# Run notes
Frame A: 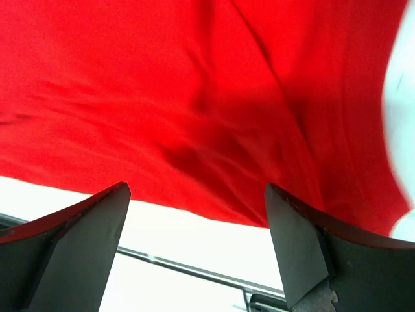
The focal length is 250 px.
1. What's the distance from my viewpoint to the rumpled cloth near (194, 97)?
about 15.9 cm
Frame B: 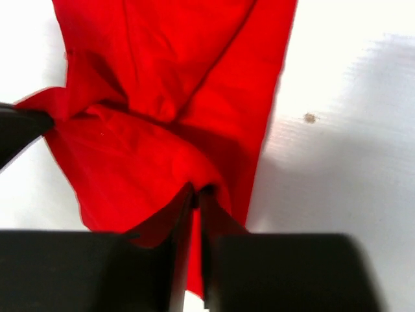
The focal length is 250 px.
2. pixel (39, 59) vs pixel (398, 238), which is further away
pixel (39, 59)
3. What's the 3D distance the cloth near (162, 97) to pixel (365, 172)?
about 13.8 cm
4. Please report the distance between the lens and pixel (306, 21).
about 13.4 cm
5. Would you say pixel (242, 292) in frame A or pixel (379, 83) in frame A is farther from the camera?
pixel (242, 292) in frame A
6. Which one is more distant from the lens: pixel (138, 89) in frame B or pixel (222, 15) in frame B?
pixel (138, 89) in frame B
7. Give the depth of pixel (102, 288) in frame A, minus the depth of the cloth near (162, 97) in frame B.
-6.9 cm
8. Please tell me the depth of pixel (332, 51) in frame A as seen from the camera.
about 11.6 cm
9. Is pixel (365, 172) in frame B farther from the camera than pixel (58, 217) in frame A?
yes
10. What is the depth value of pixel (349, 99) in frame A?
about 12.6 cm
